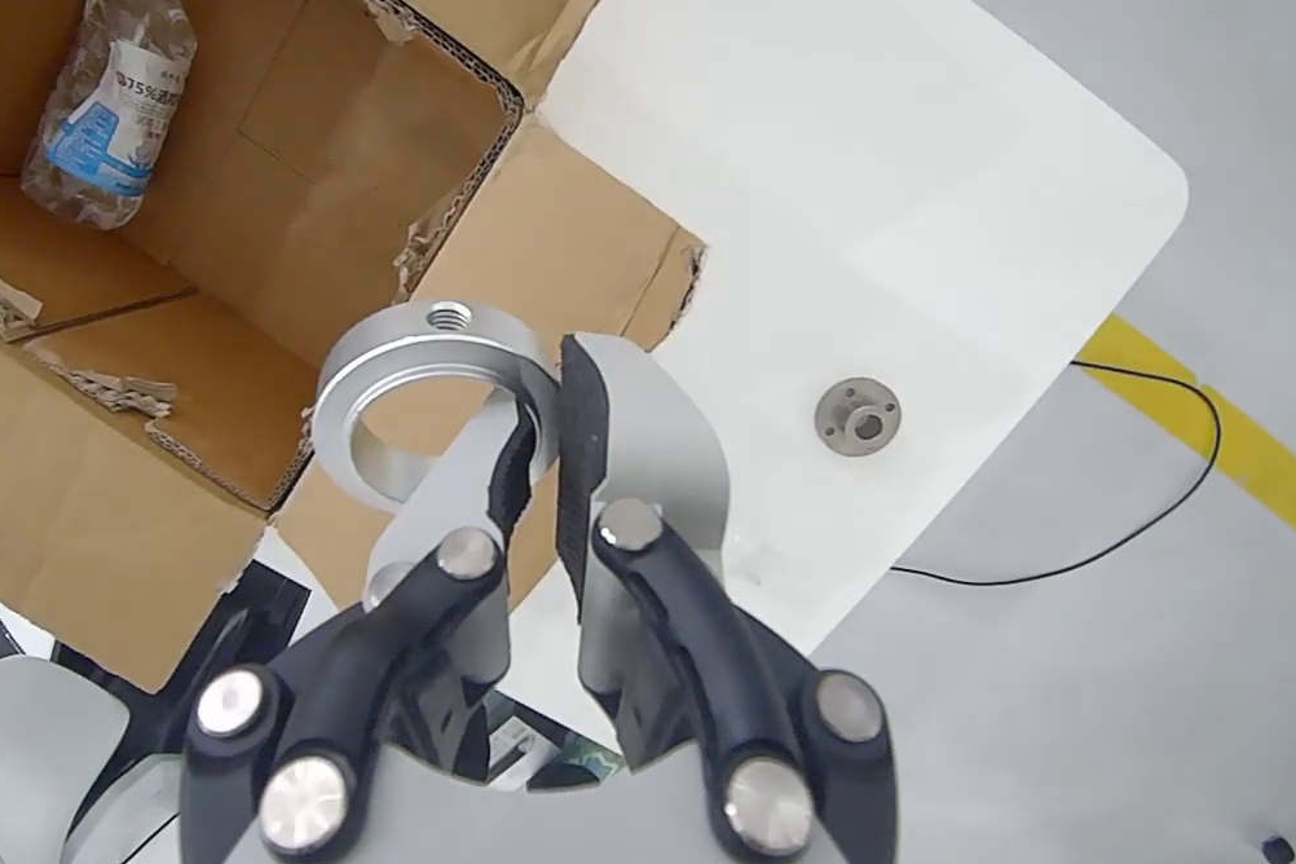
<question>For a viewer looking at a mirror reflection of this photo, which item sits on the left-hand side, the small round metal flange at (858,415) or the grey round flange at (421,339)?</question>
<answer>the small round metal flange</answer>
<question>Would pushing the small round metal flange at (858,415) away from the grey round flange at (421,339) send it rightward in this image?</question>
<answer>yes</answer>
